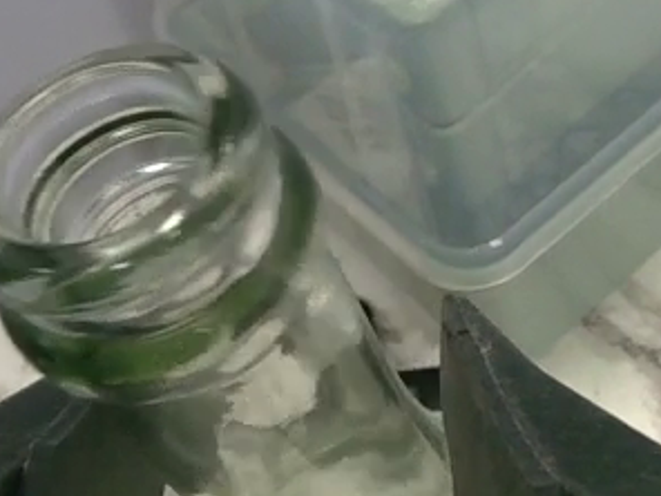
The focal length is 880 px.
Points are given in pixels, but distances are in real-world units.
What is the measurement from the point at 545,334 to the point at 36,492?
29.8 cm

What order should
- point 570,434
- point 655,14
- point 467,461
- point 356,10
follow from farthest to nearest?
point 655,14
point 356,10
point 467,461
point 570,434

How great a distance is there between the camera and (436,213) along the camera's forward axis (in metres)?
0.27

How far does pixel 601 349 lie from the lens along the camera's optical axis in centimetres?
36.8

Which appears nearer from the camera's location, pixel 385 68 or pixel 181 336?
pixel 181 336

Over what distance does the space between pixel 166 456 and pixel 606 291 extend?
289 millimetres

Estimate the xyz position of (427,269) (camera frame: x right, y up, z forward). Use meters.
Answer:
(0.031, -0.007, 0.283)

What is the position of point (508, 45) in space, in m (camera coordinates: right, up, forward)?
(0.048, 0.055, 0.235)

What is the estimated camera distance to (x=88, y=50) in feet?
1.49

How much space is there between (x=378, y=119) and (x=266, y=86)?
0.250ft

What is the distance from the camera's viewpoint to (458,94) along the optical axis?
0.24 m

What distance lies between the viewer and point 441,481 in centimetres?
14.8

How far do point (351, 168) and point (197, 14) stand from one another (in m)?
0.10

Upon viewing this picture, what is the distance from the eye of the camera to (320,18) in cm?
24.7

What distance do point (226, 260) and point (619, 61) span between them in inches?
7.84

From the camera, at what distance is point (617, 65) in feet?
0.86

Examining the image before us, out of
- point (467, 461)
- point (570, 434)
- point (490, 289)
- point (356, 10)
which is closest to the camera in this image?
point (570, 434)

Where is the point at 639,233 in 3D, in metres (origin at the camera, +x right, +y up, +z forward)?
(0.124, 0.006, 0.348)

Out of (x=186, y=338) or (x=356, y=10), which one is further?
(x=356, y=10)

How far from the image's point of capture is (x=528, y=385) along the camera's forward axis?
0.10 metres

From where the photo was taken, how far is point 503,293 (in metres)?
0.30

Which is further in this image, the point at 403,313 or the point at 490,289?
the point at 403,313

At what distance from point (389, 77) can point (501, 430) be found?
0.525 feet
